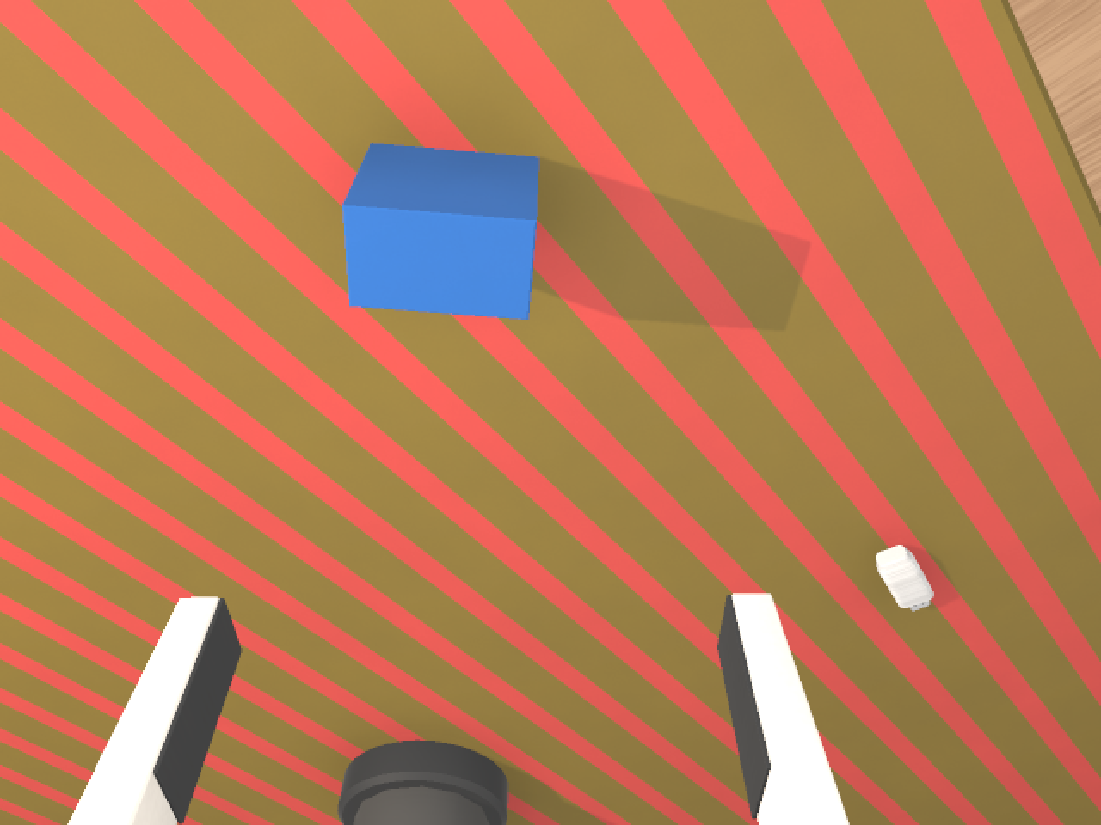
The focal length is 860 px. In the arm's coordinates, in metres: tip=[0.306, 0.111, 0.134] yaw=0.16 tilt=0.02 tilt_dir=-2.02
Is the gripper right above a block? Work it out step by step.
Block: pixel (442, 231)
Where the gripper would land: (510, 252)
Gap right in the picture ≈ -0.016 m
Gap up in the picture ≈ 0.006 m
Picture right, in the arm's axes = (cos(yaw), sin(yaw)) = (cos(0.16), sin(0.16)) = (0.987, 0.159)
Picture up, in the arm's axes = (-sin(yaw), cos(yaw)) = (-0.159, 0.987)
Move = gap right × picture right + gap up × picture up = -0.016 × (0.987, 0.159) + 0.006 × (-0.159, 0.987) = (-0.017, 0.003) m
New position = tip + move = (0.306, 0.111) + (-0.017, 0.003) = (0.289, 0.114) m
Distance to move = √((-0.017)² + 0.003²) = 0.017 m
Lined up (within 0.02 m)? 0.017 < 0.02, so yes
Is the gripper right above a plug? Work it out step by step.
Plug: pixel (904, 578)
Where the gripper would land: (510, 252)
Gap right in the picture ≈ 0.155 m
Gap up in the picture ≈ -0.167 m
Picture right, in the arm's axes = (cos(yaw), sin(yaw)) = (cos(0.16), sin(0.16)) = (0.987, 0.159)
Picture up, in the arm's axes = (-sin(yaw), cos(yaw)) = (-0.159, 0.987)
Move = gap right × picture right + gap up × picture up = 0.155 × (0.987, 0.159) + (-0.167) × (-0.159, 0.987) = (0.180, -0.140) m
New position = tip + move = (0.306, 0.111) + (0.180, -0.140) = (0.486, -0.029) m
Distance to move = √(0.180² + (-0.140)²) = 0.228 m
Lined up (within 0.02 m)? 0.228 ≥ 0.02, so no
